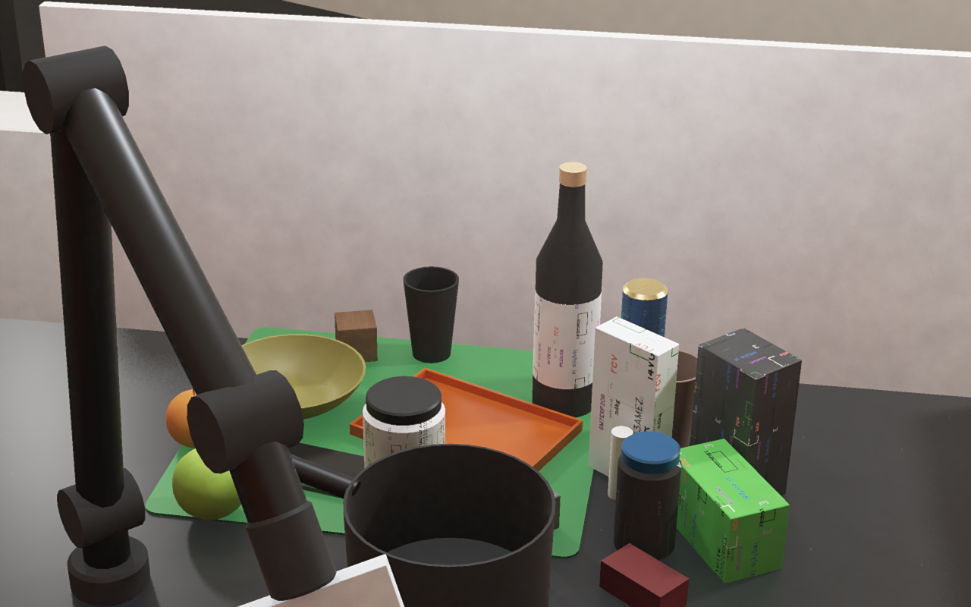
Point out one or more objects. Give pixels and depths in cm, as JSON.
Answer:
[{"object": "box", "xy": [730, 512], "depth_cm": 149.4}, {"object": "jar", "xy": [648, 493], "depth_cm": 150.6}]

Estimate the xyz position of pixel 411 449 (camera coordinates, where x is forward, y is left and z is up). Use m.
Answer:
(1.518, 0.073, -0.145)

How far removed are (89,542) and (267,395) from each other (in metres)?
0.443

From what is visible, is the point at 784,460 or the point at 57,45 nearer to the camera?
the point at 784,460

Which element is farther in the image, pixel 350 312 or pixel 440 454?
pixel 350 312

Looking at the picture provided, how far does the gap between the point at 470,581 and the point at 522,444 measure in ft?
1.267

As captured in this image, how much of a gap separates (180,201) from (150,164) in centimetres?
6.9

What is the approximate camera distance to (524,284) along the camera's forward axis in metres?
2.215

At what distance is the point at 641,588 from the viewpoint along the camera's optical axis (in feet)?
4.819

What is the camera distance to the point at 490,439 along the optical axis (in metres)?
1.742

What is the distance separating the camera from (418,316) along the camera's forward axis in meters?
1.867

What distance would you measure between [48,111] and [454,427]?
0.708 m

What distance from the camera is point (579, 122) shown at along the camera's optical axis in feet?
6.850

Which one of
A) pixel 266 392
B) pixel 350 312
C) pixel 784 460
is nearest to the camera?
pixel 266 392

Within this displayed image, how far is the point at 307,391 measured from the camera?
1.829 m

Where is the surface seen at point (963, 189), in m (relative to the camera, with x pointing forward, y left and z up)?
(2.052, -0.641, 0.153)

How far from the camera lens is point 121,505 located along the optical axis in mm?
1451

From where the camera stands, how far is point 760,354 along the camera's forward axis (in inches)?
62.68
